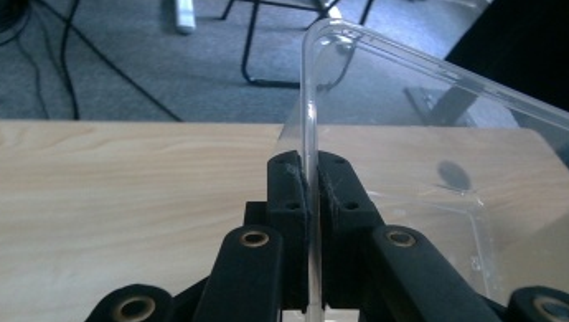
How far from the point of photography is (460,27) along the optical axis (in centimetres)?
227.8

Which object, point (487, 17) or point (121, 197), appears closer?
point (121, 197)

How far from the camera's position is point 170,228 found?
0.31 m

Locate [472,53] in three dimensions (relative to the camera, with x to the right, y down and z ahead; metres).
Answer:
(0.729, -0.416, 1.421)

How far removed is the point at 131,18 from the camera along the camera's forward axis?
1377 mm

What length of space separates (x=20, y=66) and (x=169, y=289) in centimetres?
115.7

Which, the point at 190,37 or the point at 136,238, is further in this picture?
the point at 190,37

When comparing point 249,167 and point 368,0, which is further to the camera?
point 368,0

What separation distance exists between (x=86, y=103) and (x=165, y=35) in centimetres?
45.0

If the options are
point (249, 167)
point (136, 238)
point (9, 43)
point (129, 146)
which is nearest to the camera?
point (136, 238)

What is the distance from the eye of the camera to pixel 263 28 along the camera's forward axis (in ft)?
5.29

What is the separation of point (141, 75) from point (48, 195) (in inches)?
40.57

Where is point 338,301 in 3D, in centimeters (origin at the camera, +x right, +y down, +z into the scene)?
(1.3, 3.3, 8.3)

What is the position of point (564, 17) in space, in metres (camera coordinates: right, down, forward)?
(0.950, -0.487, 1.254)

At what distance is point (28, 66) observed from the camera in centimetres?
109.8

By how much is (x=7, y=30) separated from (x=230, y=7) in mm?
791

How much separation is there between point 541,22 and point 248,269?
1.56 meters

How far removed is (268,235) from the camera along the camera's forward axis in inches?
2.88

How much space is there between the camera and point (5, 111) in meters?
0.99

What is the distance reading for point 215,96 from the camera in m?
1.27

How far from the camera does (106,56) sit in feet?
4.01

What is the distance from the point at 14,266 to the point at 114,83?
40.73 inches

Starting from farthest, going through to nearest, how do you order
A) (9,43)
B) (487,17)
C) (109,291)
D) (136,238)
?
(487,17) → (9,43) → (136,238) → (109,291)
